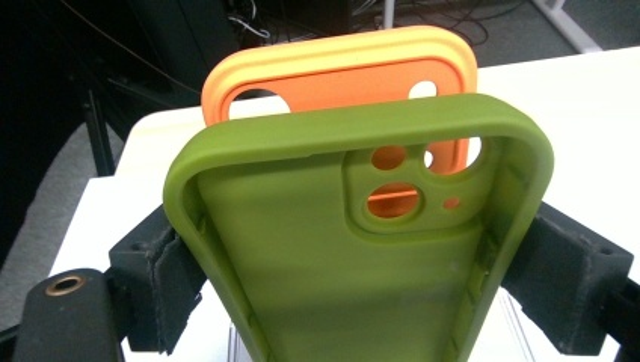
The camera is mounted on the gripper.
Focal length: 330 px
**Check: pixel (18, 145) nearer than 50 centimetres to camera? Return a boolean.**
false

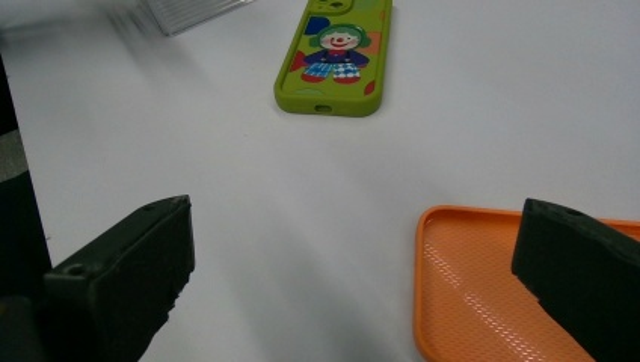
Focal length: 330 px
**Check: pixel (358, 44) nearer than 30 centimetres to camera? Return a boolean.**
true

